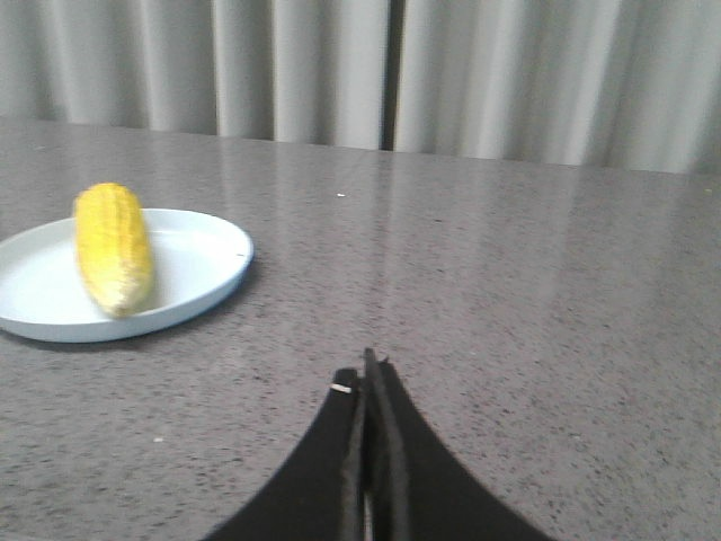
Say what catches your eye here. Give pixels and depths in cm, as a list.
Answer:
- plate [204,259]: 44.0 cm
- corn [110,247]: 35.2 cm

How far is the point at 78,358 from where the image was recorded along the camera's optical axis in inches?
12.81

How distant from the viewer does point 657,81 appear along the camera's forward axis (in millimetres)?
697

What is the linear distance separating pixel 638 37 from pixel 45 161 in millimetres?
732

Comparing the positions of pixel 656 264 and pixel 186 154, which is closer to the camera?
pixel 656 264

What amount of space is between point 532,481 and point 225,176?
0.49 meters

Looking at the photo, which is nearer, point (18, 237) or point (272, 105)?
point (18, 237)

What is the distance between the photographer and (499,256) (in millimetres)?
475

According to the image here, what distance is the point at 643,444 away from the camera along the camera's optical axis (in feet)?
0.92

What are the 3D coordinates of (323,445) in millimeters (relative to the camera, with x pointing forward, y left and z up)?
(82, 5, -28)

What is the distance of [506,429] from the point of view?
28.5 cm

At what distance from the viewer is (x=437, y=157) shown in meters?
0.76

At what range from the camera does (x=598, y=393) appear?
0.31m

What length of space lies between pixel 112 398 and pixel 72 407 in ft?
0.06

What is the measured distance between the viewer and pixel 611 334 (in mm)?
371

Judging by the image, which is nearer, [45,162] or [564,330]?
[564,330]

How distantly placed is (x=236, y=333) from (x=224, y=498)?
5.07 inches

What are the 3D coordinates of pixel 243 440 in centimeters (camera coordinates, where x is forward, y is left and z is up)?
(27.2, 5.5, -8.9)
